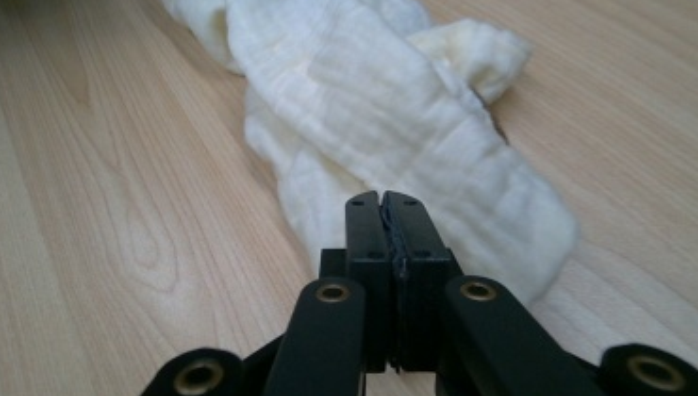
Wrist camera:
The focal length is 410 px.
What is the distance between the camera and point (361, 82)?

11.7 cm

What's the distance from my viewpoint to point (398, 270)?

7.9 cm

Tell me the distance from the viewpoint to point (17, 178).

18.6 cm

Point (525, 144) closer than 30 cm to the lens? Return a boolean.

true

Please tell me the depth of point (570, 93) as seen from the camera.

16.8 cm

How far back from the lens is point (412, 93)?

10.9 cm

